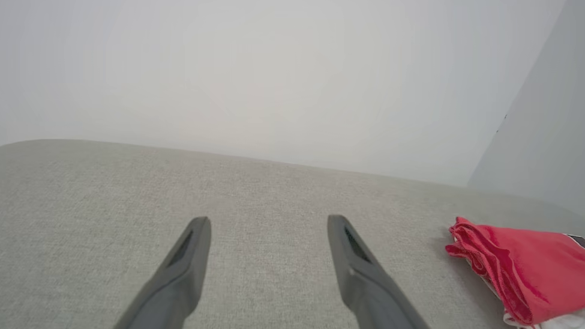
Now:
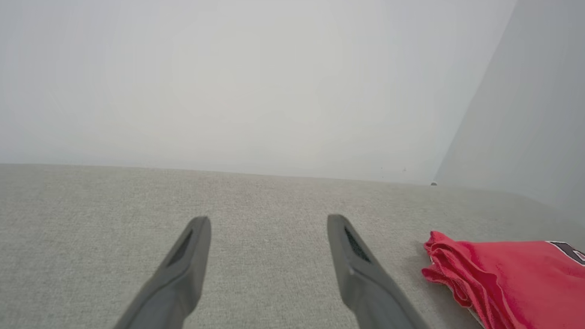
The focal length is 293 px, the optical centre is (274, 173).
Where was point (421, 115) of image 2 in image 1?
[458, 121]
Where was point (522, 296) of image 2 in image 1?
[530, 267]
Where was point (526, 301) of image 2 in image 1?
[533, 271]
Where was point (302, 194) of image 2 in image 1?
[342, 181]
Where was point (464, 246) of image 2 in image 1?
[485, 229]
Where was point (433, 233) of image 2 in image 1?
[458, 218]
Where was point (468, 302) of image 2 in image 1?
[483, 271]
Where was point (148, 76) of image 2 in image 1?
[212, 74]
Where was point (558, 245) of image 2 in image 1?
[573, 237]
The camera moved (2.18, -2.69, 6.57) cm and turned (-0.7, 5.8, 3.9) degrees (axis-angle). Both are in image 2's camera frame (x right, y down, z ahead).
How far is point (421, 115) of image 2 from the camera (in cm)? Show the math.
In image 1: (458, 121)
Lens distortion: small
Corrected for the turn = (458, 121) rotated by (0.7, -5.8, -3.9) degrees = (416, 109)
Shift in y = 109 − 115 = -6 px, too small to triangulate
Depth by eye ≈ 66.5 cm
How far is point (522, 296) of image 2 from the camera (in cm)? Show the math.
In image 1: (530, 267)
Lens distortion: too large to triangulate
Depth by eye ≈ 21.9 cm
